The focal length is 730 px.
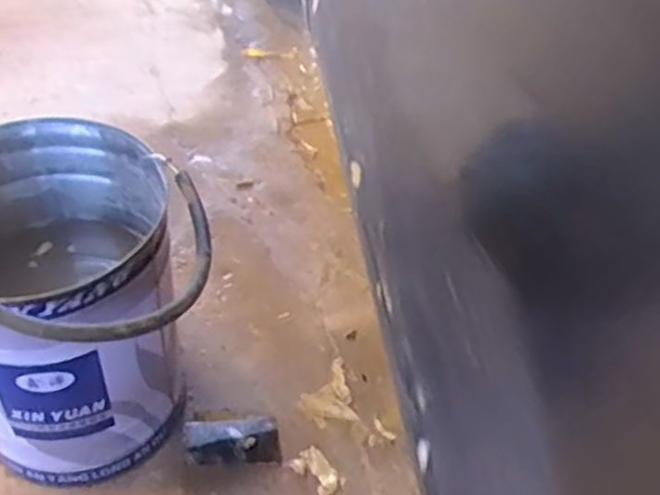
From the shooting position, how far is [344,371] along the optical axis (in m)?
1.05

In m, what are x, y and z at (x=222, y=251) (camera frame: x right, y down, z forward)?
(-0.179, 0.007, 1.206)

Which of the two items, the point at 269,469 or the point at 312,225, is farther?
the point at 312,225

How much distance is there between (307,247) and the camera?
1.25 m

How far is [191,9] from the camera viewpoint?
1903 mm

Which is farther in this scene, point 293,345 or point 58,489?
point 293,345

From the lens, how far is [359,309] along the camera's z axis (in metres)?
1.13

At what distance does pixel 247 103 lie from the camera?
61.89 inches

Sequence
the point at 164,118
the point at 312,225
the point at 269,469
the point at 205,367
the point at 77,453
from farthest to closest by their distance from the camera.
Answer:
the point at 164,118 → the point at 312,225 → the point at 205,367 → the point at 269,469 → the point at 77,453

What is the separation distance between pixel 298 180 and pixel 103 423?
67.3 centimetres

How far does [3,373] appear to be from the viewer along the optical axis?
706mm

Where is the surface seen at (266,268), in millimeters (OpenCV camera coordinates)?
(-104, 34, 1200)

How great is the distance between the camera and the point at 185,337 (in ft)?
3.44

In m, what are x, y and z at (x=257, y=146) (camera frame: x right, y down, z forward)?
(-0.144, -0.200, 1.450)

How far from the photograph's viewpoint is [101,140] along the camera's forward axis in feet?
2.69

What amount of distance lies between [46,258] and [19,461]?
0.24 m

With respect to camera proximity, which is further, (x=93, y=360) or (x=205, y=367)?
(x=205, y=367)

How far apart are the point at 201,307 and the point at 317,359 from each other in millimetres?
197

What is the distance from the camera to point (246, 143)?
1457 mm

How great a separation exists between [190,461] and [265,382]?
0.524ft

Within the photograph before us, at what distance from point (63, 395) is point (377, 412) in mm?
434

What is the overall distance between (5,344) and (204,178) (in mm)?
687

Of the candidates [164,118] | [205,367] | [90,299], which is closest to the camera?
[90,299]
